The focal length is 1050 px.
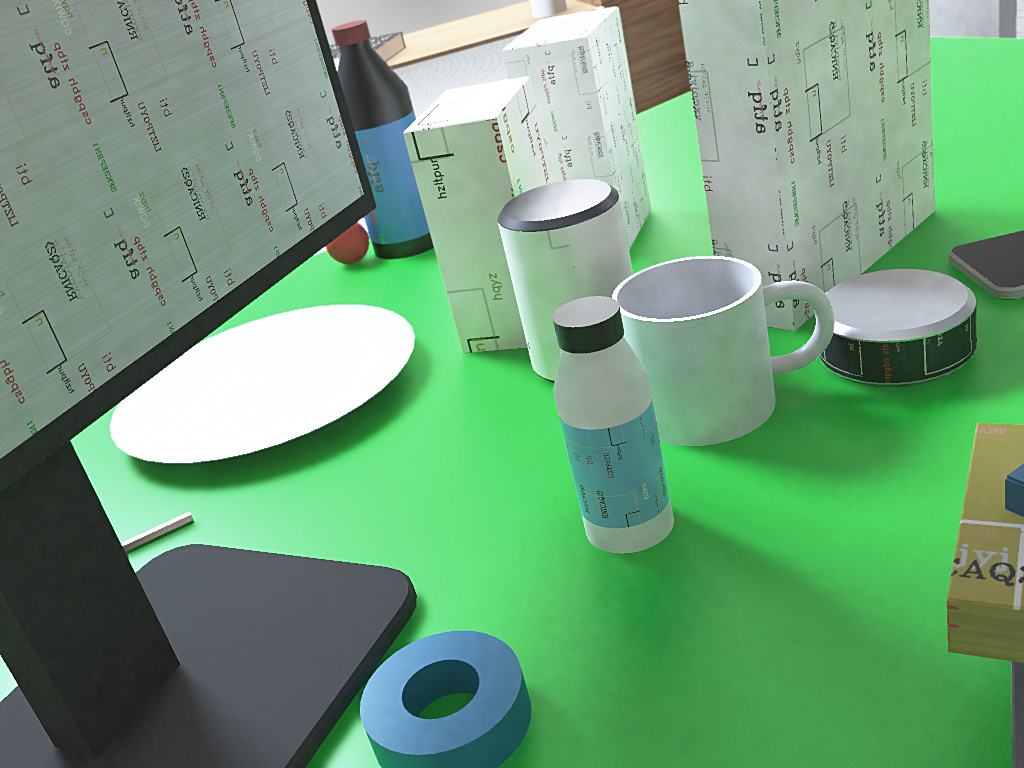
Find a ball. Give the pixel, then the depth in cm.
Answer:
(350, 245), 91.5 cm

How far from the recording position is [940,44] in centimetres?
114.3

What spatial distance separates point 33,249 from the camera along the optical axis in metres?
0.40

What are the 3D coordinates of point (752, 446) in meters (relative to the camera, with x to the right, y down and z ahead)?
(0.127, 0.033, 0.552)

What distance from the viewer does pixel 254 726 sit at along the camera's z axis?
0.44 meters

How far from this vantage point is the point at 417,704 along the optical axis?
43.4 centimetres

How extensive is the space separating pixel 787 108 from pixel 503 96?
0.604ft

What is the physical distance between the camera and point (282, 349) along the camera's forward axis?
2.597ft

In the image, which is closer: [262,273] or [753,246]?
[262,273]

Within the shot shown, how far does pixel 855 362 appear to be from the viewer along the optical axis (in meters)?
0.57

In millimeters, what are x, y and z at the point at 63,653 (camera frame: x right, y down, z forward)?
(-182, 109, 425)

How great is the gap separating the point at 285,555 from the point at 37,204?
221 mm

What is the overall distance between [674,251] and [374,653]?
446 mm

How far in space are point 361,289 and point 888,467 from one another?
495 millimetres

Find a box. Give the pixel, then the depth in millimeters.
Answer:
[586,104], 766 millimeters

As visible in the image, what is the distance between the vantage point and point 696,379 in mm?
544

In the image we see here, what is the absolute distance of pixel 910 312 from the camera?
1.864ft

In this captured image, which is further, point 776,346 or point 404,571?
point 776,346
